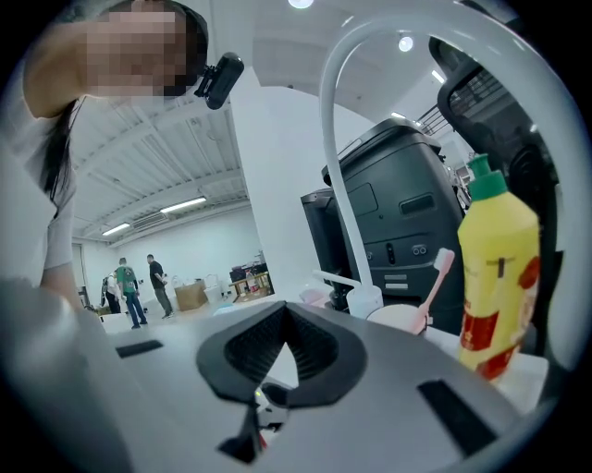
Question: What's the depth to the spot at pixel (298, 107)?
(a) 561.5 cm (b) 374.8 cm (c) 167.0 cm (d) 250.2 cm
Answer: c

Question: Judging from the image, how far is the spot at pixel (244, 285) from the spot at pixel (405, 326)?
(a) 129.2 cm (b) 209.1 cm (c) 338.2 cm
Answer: a

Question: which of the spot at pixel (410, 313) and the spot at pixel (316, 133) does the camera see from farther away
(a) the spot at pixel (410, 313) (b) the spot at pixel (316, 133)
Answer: b

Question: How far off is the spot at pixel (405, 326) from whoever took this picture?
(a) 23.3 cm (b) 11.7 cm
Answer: b

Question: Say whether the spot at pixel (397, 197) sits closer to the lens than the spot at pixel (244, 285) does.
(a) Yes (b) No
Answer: a

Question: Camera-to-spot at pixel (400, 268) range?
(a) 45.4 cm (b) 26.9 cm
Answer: a

